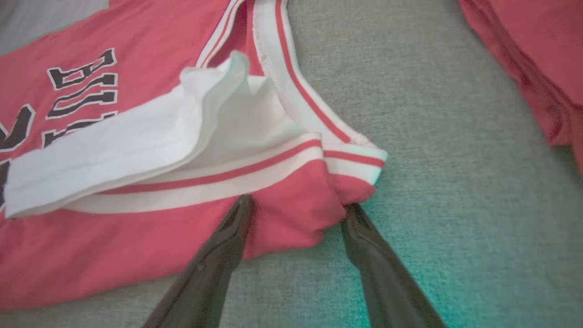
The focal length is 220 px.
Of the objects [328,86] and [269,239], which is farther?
[328,86]

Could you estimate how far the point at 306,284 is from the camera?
0.303 ft

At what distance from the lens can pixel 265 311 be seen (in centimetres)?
9.2

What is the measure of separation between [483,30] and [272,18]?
116 millimetres

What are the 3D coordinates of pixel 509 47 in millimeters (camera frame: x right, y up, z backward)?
(103, 64, -100)

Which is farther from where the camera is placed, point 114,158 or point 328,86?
point 328,86

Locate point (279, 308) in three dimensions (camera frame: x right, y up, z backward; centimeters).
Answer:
(-0.5, -5.2, -9.2)

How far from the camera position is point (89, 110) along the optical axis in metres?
0.144

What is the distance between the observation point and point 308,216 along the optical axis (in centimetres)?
8.7

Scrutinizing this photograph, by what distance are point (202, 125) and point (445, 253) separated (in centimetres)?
10.8

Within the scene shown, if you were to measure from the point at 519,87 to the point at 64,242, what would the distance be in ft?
0.766

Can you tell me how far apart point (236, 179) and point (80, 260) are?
0.280 ft

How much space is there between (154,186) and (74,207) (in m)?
0.047

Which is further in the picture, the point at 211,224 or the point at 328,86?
the point at 328,86

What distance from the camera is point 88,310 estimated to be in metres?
0.105

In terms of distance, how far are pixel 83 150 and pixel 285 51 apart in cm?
11.4

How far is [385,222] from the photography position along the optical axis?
0.094 meters

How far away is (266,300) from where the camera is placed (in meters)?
0.093

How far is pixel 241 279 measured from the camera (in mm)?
97

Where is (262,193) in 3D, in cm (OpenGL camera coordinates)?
(-1.3, -0.5, -9.7)

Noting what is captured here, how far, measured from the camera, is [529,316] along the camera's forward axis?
3.03 inches
